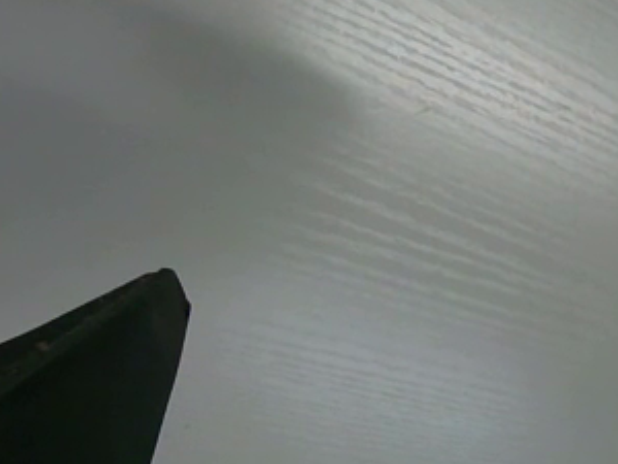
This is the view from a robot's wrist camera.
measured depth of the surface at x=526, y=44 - 24 cm
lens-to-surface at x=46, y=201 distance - 23 cm
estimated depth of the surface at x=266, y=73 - 23 cm
